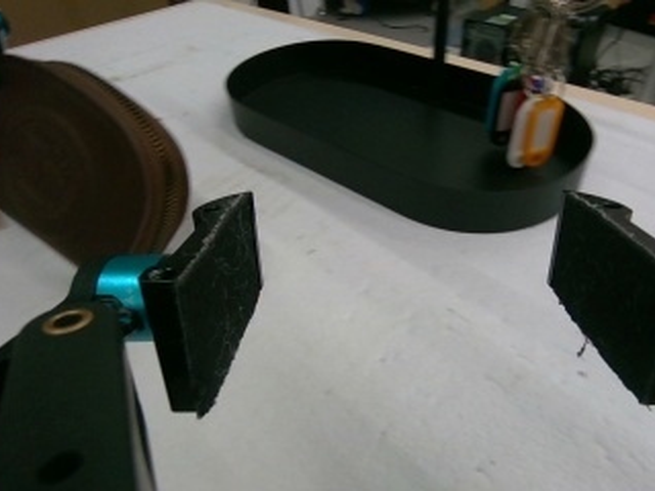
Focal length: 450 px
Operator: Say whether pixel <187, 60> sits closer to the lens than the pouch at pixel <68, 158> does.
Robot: no
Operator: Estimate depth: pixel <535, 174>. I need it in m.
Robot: roughly 0.287 m
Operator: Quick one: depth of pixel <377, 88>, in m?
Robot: roughly 0.405 m
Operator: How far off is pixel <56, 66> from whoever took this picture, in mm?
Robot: roughly 209 mm
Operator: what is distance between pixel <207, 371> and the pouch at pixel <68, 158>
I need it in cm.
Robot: roughly 17.8 cm
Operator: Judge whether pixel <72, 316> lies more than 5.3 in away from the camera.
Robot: no
